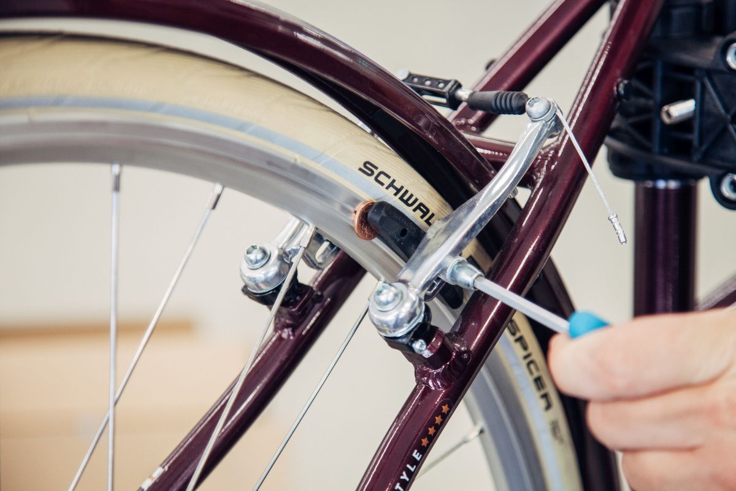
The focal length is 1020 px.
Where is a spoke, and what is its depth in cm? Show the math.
Pixel: (453, 449)
Opposite edges: (416, 476), (482, 427)
Apparent span = sqrt((482 - 416)^2 + (476 - 427)^2) = 82 px
Real span ≈ 4.4 cm
Depth = focal length * real span / apparent span = 1020 * 4.4 / 82 = 54.7 cm
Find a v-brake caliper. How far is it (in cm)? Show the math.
Pixel: (450, 243)
Opposite edges: (391, 344), (554, 104)
Apparent span = sqrt((554 - 391)^2 + (344 - 104)^2) = 290 px
Real span ≈ 12.3 cm
Depth = focal length * real span / apparent span = 1020 * 12.3 / 290 = 43.3 cm
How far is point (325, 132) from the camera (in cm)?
43.8
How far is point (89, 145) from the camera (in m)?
0.402
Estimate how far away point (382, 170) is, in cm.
44.9
